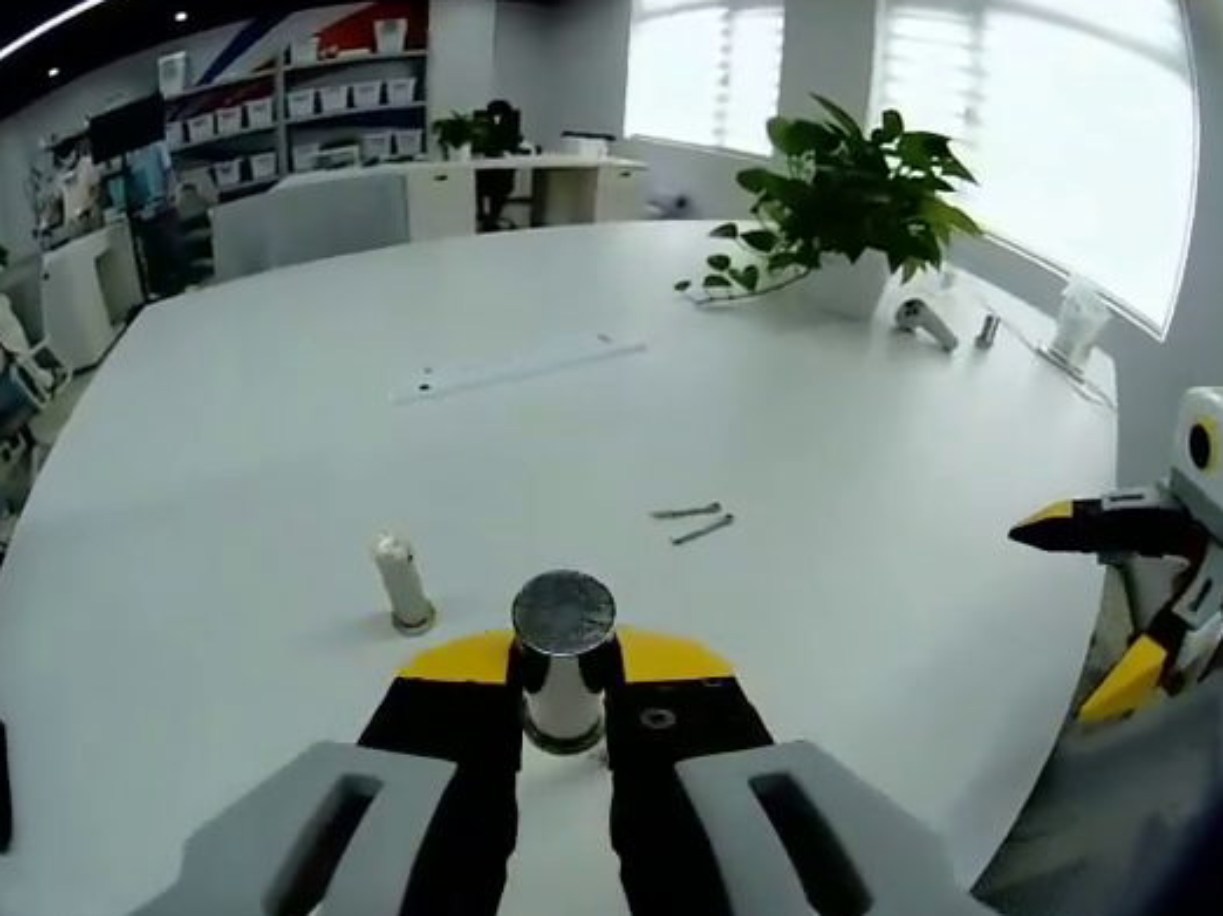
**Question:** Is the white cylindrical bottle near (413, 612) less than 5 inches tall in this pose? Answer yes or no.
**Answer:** Yes

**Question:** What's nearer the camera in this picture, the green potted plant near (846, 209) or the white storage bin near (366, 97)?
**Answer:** The green potted plant

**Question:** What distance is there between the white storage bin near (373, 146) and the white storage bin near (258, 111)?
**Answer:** Roughly 50.1 inches

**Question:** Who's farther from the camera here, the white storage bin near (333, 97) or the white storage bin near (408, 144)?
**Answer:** The white storage bin near (408, 144)

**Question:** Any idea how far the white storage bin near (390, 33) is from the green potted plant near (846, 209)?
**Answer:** Roughly 194.6 inches

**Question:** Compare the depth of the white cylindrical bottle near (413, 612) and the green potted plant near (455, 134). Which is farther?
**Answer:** The green potted plant

